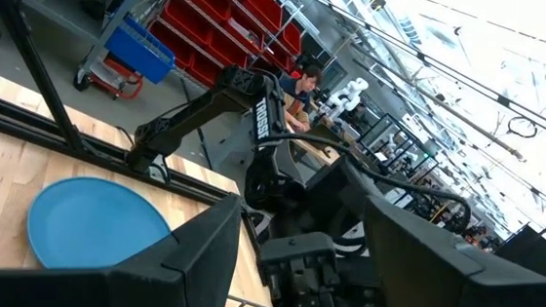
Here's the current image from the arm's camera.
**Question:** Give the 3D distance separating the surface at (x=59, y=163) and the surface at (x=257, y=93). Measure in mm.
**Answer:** 432 millimetres

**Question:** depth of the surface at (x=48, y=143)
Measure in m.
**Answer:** 0.623 metres

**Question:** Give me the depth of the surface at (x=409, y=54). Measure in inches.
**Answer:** 196.1 inches

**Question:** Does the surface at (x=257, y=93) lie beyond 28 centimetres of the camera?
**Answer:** yep

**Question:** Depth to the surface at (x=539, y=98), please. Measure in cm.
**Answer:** 367.5 centimetres

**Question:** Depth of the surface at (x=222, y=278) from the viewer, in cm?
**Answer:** 8.4 centimetres

